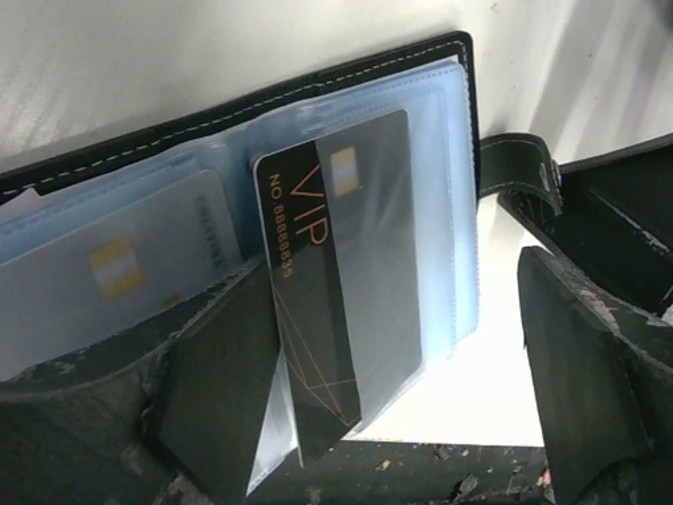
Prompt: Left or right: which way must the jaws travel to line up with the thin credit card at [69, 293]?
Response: Left

